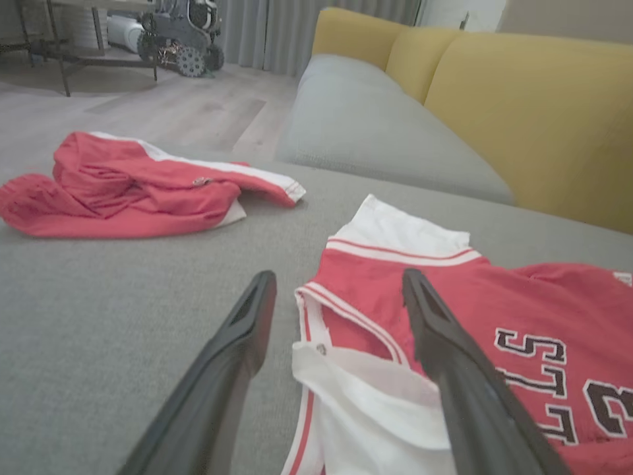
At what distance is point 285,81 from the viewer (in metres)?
3.129

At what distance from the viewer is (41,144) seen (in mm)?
1219

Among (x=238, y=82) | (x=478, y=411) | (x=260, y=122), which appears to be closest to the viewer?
(x=478, y=411)

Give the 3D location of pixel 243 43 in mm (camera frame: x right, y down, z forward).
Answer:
(-730, -1951, 3347)

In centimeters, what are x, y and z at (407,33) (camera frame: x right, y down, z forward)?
(62.4, -140.0, 221.2)

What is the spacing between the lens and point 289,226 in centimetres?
33.9

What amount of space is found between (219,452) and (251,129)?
1.854m

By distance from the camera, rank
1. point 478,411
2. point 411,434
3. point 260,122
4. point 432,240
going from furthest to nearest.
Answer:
1. point 260,122
2. point 432,240
3. point 411,434
4. point 478,411

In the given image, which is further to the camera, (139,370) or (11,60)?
(11,60)

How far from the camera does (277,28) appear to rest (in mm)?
3274

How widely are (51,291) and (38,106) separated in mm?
1777

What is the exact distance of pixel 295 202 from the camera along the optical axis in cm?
37.0

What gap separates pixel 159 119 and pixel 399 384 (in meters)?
1.802

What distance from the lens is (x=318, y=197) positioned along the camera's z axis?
0.405 m

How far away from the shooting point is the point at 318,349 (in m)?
0.215

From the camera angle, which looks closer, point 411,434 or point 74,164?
point 411,434

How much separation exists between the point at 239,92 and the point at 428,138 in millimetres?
1999

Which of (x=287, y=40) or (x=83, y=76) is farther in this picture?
(x=287, y=40)

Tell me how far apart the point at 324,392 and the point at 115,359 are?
13.2cm

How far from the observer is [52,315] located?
8.66 inches

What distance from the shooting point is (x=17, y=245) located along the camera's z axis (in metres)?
0.268

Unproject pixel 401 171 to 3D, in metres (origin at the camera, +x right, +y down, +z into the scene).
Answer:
(0.183, -0.142, 0.688)

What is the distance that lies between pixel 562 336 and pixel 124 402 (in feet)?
1.082
